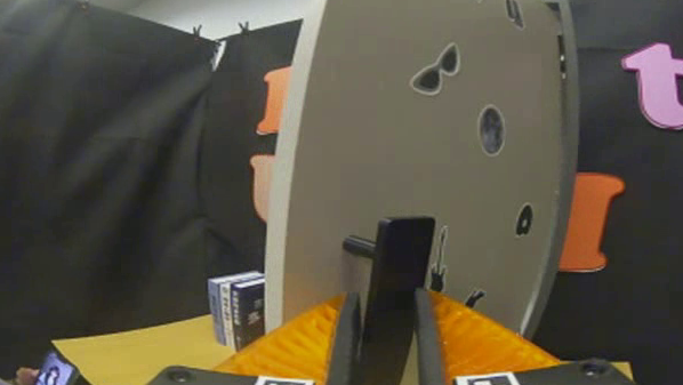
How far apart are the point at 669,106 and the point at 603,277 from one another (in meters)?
0.54

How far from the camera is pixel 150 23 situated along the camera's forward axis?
4.159 feet

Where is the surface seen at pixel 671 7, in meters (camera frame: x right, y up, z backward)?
(0.973, 0.631, -0.649)

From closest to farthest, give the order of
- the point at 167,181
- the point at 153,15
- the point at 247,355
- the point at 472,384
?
the point at 472,384 → the point at 247,355 → the point at 167,181 → the point at 153,15

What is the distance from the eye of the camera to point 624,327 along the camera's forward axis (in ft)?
2.33

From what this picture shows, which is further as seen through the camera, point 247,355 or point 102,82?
point 102,82

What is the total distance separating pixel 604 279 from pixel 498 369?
931 mm

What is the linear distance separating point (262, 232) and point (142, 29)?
1.07 meters

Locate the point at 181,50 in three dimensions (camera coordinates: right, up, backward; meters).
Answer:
(-0.724, 0.688, -1.426)

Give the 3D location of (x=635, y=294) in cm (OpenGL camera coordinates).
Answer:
(72.7, -31.7, -69.9)

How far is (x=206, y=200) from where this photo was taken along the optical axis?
4.887ft

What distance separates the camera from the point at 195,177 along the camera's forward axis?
1.48m

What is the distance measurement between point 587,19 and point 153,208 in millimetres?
1660

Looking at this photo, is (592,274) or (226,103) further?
(226,103)

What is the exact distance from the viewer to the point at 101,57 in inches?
43.86

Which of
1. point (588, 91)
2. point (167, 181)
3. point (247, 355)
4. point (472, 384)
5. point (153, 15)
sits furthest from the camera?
point (153, 15)

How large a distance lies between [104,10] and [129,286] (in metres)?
1.21

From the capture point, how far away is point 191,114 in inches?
58.72

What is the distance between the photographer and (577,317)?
0.79m

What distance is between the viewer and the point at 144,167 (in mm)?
1315

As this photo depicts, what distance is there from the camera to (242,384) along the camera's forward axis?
0.08 metres

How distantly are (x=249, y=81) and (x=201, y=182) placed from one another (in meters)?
0.51

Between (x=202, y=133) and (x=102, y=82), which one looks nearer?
(x=102, y=82)
